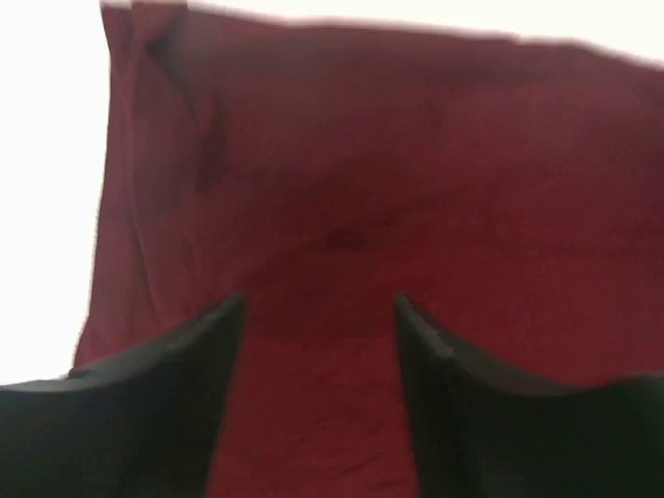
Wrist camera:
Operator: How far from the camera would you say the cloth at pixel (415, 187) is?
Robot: 20.0 cm.
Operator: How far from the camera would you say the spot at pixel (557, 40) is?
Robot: 20.8 cm.
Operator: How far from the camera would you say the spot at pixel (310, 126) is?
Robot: 19.1 cm.
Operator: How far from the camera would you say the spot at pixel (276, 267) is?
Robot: 19.7 cm.
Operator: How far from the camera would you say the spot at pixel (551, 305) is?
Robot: 20.6 cm.
